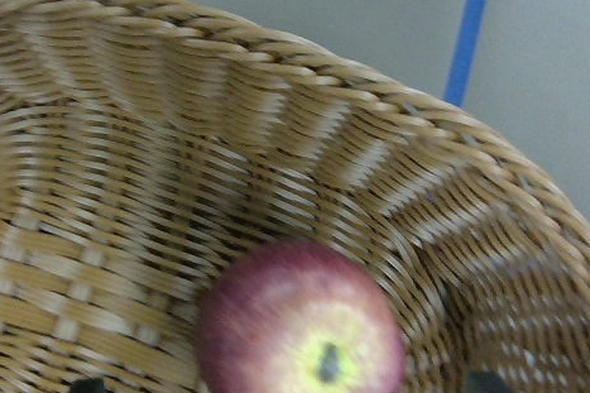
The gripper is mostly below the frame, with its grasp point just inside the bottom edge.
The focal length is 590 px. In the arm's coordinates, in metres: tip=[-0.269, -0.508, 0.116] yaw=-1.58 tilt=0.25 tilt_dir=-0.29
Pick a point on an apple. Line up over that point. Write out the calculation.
Apple: at (301, 354)
Spot straight below the gripper: (263, 358)
Offset right in the picture ≈ 0.013 m
Offset up in the picture ≈ 0.001 m
Picture right, in the arm's axes = (cos(yaw), sin(yaw)) = (cos(-1.58), sin(-1.58)) = (-0.009, -1.000)
Picture up, in the arm's axes = (-sin(yaw), cos(yaw)) = (1.000, -0.009)
Move = offset right × picture right + offset up × picture up = 0.013 × (-0.009, -1.000) + 0.001 × (1.000, -0.009) = (0.001, -0.013) m
Goal = tip + move = (-0.269, -0.508) + (0.001, -0.013) = (-0.268, -0.521) m
Distance to move = √(0.001² + (-0.013)²) = 0.013 m
Lined up already (within 0.02 m)? 0.013 < 0.02, so yes
